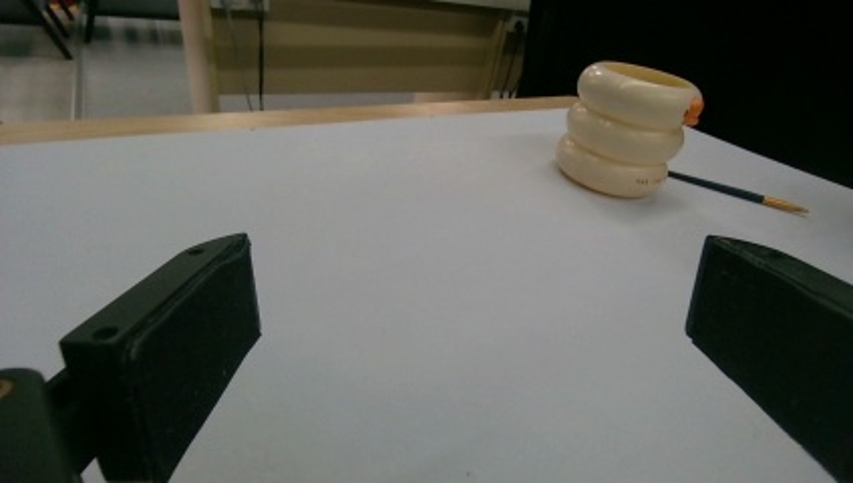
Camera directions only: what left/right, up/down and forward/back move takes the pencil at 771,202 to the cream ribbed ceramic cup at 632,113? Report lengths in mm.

Left by 177 millimeters; up by 64 millimeters; back by 80 millimeters

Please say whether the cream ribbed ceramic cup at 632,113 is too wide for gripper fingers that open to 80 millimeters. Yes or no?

Yes

